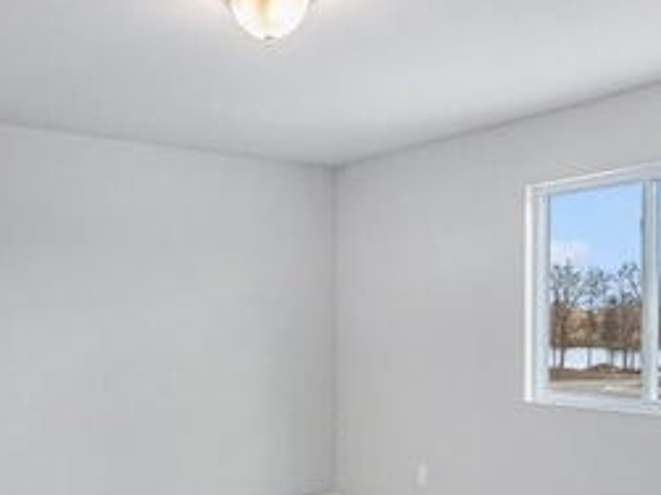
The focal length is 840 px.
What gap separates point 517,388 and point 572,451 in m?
0.48

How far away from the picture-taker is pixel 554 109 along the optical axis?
4.73m

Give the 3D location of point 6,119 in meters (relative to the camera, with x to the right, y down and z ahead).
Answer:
(-1.83, -0.72, 4.62)

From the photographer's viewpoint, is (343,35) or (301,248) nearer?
(343,35)

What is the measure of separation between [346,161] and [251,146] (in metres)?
0.83

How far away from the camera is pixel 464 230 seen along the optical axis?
17.1 feet

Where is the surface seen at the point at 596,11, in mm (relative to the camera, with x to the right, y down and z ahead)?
(947, -843, 3349)

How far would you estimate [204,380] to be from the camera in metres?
5.41

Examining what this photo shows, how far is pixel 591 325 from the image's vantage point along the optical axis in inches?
186

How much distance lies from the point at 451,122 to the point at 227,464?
8.48 feet

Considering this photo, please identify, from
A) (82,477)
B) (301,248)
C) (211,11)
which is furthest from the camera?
(301,248)

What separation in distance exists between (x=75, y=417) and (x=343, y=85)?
247cm

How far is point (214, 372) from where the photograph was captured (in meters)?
5.47

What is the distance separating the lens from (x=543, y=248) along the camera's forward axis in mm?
4937

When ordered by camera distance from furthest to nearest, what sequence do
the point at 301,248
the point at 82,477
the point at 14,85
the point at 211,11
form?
the point at 301,248
the point at 82,477
the point at 14,85
the point at 211,11

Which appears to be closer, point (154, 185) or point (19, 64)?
point (19, 64)

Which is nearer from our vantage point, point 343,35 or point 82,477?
point 343,35

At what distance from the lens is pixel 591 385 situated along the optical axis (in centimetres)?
464

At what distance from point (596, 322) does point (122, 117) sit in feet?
9.20

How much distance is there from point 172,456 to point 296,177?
214cm

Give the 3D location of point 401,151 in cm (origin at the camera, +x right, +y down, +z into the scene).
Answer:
(43, -61, 568)

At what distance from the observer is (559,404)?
183 inches

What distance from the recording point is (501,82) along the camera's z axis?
13.9 feet
